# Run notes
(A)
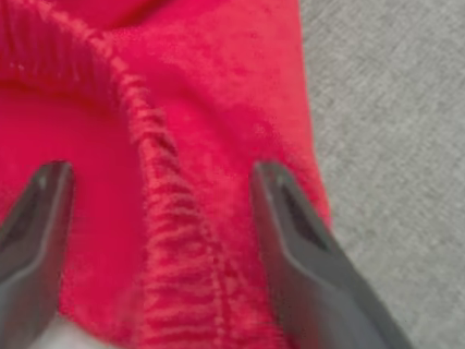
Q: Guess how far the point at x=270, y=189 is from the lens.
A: 98 millimetres
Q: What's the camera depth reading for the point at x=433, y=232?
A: 118 millimetres
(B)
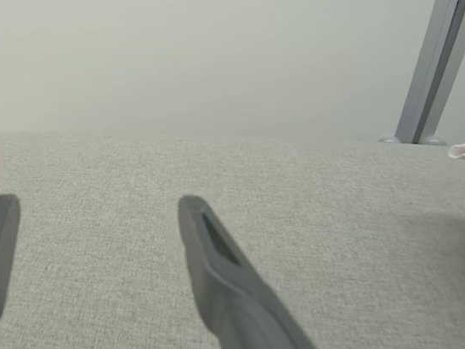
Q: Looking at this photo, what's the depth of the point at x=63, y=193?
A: 328 millimetres
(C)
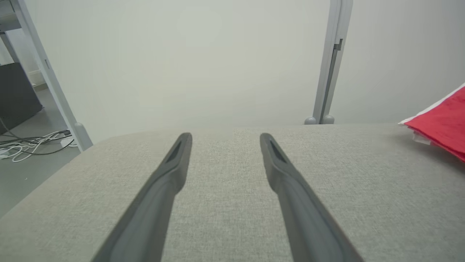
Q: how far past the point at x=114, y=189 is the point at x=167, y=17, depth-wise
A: 305 millimetres
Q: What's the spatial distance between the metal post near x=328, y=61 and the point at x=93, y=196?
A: 682 millimetres
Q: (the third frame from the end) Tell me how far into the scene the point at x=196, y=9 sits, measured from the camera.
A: 120 millimetres
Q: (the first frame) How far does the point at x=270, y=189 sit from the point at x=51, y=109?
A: 50 millimetres
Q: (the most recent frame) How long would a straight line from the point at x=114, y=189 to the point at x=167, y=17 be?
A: 527 millimetres
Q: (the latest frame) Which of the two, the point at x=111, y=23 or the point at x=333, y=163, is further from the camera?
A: the point at x=111, y=23
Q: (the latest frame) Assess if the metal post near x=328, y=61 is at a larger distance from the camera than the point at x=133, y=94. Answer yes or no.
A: no
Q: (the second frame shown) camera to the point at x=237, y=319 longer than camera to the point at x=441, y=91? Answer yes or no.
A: no
